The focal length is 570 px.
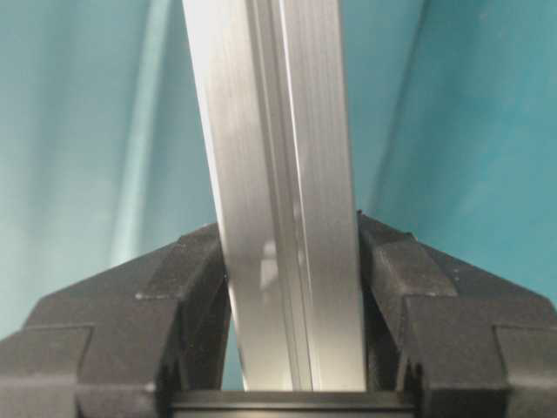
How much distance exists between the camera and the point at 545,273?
0.443 metres

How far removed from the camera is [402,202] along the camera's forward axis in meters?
0.459

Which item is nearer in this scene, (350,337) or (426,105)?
(350,337)

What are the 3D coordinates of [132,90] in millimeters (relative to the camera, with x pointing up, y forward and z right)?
(94, 419, -105)

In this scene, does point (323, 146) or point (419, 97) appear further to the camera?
point (419, 97)

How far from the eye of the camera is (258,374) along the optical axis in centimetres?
13.3

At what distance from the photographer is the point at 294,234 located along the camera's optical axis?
0.406 feet

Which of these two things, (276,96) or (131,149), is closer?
(276,96)

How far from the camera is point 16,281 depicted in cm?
45.2

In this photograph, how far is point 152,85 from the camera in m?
0.419

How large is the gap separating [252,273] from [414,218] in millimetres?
360

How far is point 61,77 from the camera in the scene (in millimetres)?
412

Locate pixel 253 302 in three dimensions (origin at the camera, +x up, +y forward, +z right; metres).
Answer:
(-0.019, 0.127, -0.005)

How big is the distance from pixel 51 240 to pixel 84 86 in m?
0.124

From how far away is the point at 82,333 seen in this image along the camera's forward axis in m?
0.079

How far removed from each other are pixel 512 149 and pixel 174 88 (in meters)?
0.258

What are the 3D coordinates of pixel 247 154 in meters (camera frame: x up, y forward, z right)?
(0.013, 0.116, -0.006)

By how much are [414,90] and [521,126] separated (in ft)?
0.271

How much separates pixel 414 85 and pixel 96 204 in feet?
0.861

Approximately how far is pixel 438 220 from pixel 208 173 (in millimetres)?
191

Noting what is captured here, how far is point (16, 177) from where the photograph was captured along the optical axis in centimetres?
43.0
